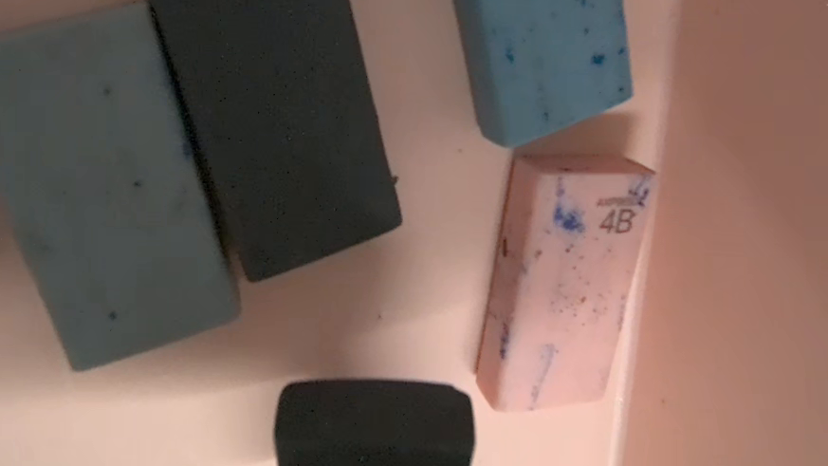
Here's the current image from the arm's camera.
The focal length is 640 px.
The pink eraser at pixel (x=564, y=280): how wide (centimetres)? 2.5 cm.
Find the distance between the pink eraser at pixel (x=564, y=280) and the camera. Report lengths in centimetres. 10.9 cm.
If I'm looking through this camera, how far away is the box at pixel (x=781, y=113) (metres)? 0.093 m.
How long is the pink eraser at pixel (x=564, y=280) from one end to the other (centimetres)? 4.5 cm.
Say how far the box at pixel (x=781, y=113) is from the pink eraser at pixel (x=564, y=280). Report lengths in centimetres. 4.0 cm.
